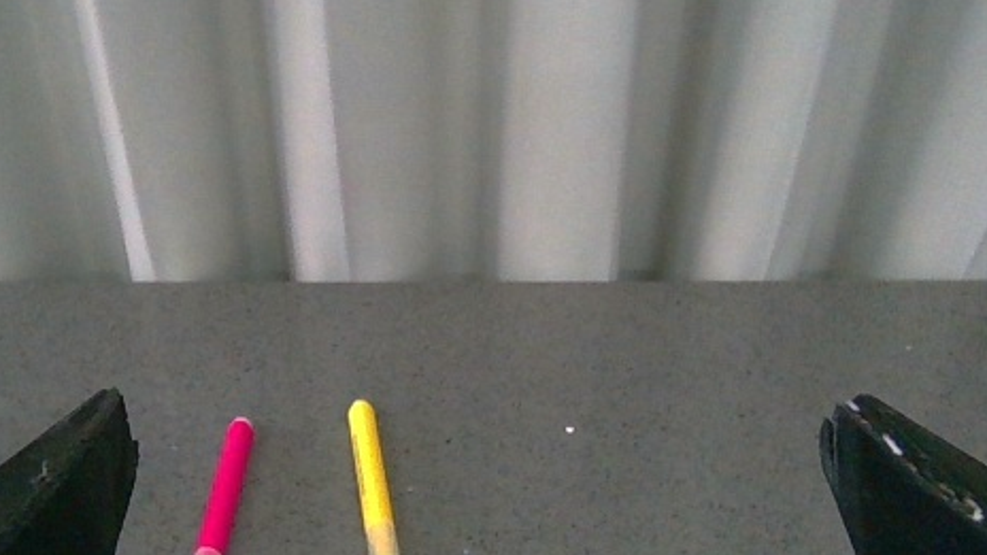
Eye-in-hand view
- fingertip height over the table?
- roughly 29.0cm
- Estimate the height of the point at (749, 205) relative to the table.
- roughly 6.0cm
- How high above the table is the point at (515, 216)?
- roughly 4.5cm
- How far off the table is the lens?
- roughly 36.0cm
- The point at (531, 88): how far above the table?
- roughly 15.1cm
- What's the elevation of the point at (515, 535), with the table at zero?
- roughly 0.0cm
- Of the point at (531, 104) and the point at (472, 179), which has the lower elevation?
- the point at (472, 179)
